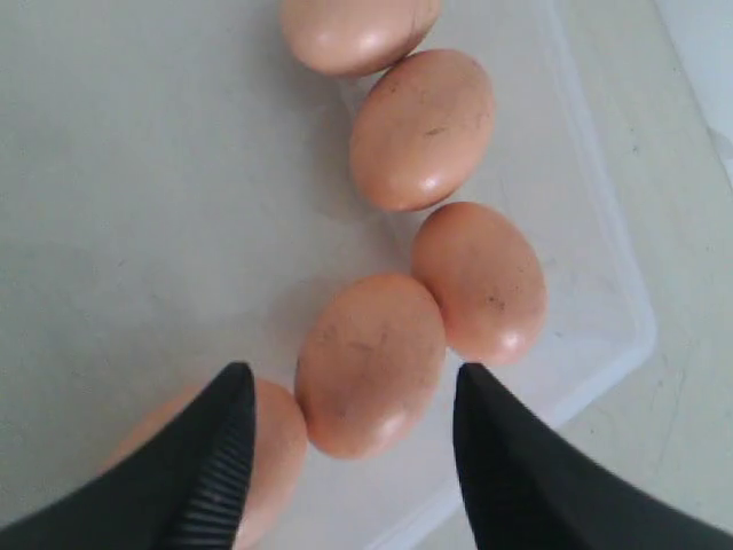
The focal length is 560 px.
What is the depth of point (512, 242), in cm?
18.2
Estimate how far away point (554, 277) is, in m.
0.260
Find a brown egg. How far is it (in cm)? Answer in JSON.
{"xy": [474, 260], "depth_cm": 18.0}
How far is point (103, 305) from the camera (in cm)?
16.7
